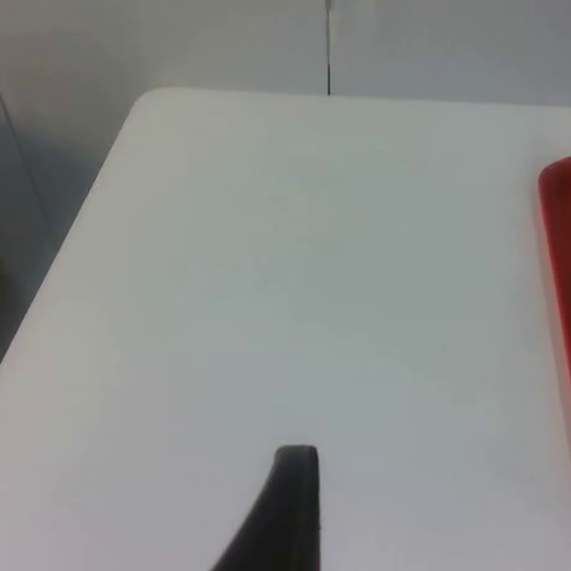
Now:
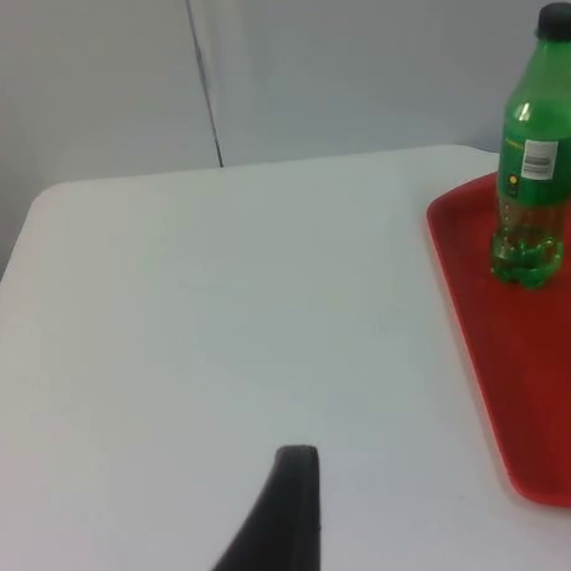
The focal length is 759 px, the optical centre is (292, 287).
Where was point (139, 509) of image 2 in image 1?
[204, 428]
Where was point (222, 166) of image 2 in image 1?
[332, 95]
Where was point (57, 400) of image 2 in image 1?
[138, 307]
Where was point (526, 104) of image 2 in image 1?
out of view
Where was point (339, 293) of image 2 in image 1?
[433, 247]
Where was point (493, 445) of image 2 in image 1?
out of view
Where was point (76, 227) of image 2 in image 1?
[175, 136]
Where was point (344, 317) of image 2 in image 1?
[435, 272]
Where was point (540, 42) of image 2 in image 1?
out of view
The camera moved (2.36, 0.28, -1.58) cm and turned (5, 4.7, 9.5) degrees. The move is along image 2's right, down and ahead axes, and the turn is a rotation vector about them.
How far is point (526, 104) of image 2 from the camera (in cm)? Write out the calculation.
In image 1: out of view, so can't triangulate
Depth by eye ≈ 56.5 cm
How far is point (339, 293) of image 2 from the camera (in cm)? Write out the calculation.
In image 1: (433, 247)
Lens distortion: small
Without the rotation = (433, 247) rotated by (-5, -4.7, -9.5) degrees = (367, 296)
Parallax in x = 367 - 339 = 28 px
Pixels from centre = 367 - 292 = 75 px
Depth = (focal length · move right - pixels from centre · move ahead) / parallax = (759 · 2.36 - 75 · (-1.58)) / 28 = (1791.24 - (-118.5)) / 28 = 1909.74 / 28 = 68.2 cm
